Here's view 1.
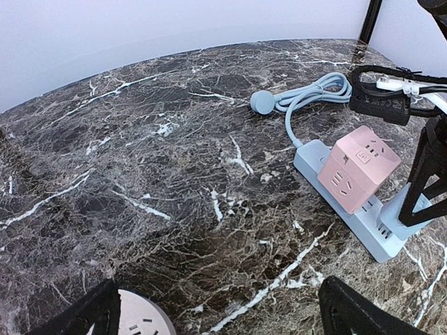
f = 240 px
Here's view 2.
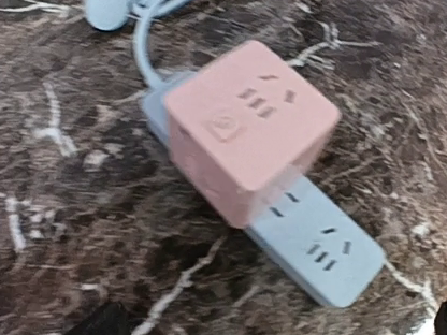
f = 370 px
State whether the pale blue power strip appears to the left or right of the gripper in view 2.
right
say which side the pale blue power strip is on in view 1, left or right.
right
